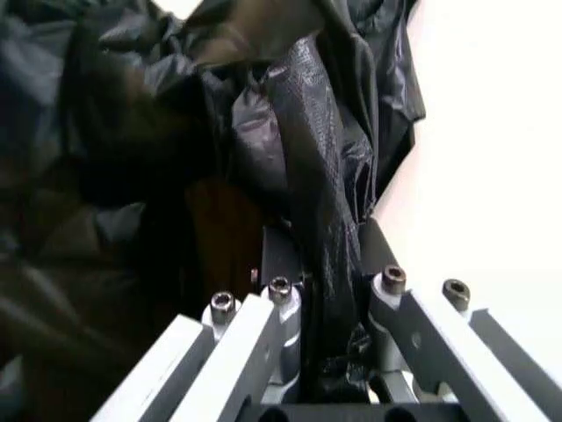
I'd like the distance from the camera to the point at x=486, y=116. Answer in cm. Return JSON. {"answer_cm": 37.9}
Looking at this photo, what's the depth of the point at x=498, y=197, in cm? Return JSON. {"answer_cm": 36.7}
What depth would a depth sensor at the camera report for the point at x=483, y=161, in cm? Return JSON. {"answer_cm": 37.6}
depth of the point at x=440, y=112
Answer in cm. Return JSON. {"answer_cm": 40.0}
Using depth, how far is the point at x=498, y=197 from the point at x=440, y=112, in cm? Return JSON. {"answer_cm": 11.2}
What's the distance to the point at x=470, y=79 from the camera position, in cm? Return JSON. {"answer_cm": 38.9}
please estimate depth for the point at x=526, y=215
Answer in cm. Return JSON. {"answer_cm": 35.4}
